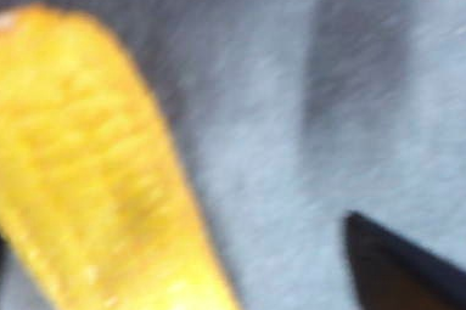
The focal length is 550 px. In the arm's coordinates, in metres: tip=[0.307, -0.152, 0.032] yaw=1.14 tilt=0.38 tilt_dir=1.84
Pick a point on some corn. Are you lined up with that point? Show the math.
Corn: pixel (93, 218)
Where the gripper would land: (150, 205)
Offset right in the picture: about -0.022 m
Offset up in the picture: about 0.010 m (measured parallel to the ground, though from here the point appears below the landing spot)
Picture right, in the arm's axes = (cos(yaw), sin(yaw)) = (cos(1.14), sin(1.14)) = (0.418, 0.909)
Picture up, in the arm's axes = (-sin(yaw), cos(yaw)) = (-0.909, 0.418)
Move = offset right * picture right + offset up * picture up = -0.022 * (0.418, 0.909) + 0.010 * (-0.909, 0.418) = (-0.018, -0.016) m
Target = tip + move = (0.307, -0.152) + (-0.018, -0.016) = (0.289, -0.168) m
Length of the move = sqrt((-0.018)^2 + (-0.016)^2) = 0.024 m
Lined up (within 0.02 m)? 0.024 >= 0.02, so no
